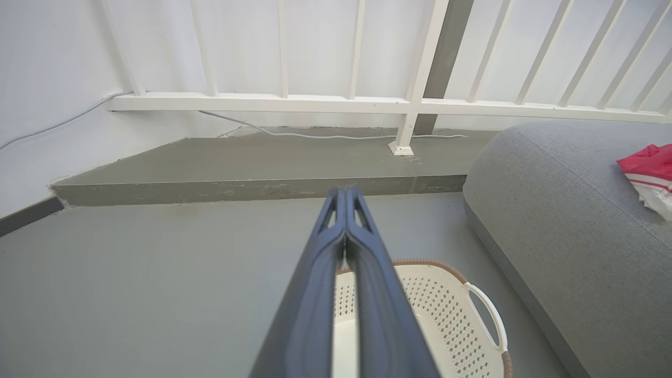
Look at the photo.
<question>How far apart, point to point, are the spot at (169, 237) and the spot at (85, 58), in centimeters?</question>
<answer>45.7 cm</answer>
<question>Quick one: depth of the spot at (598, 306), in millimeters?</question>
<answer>358 mm</answer>
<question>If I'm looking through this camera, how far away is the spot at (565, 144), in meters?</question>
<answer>0.471 m</answer>
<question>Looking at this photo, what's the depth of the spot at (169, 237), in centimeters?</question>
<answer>63.2 cm</answer>
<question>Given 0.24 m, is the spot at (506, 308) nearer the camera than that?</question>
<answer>no</answer>
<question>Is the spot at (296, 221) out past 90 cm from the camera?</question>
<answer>no</answer>
